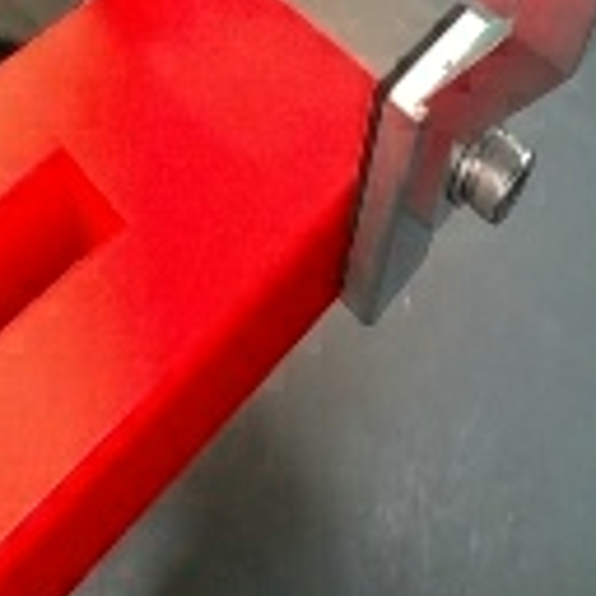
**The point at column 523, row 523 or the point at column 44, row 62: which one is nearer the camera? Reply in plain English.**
That's the point at column 44, row 62.

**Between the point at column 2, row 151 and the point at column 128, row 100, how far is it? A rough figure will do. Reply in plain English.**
approx 25 millimetres

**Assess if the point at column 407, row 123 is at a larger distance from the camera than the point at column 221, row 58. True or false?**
false

